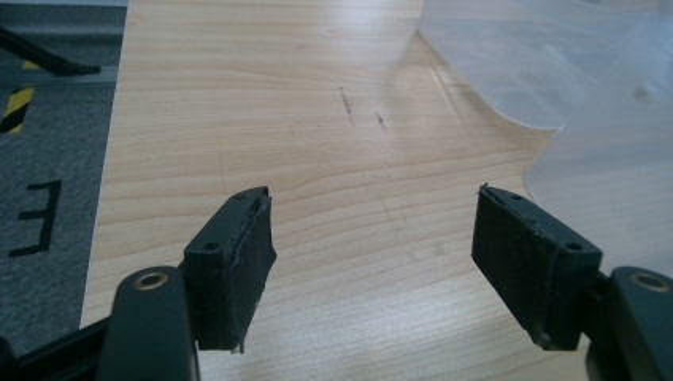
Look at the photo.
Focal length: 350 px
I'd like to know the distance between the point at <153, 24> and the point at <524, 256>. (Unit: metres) 0.301 m
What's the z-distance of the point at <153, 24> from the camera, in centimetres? 26.6 cm
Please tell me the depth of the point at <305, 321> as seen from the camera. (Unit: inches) 6.0 in
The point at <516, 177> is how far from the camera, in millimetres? 230 mm
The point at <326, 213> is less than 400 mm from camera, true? Yep
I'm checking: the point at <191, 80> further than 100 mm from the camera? Yep
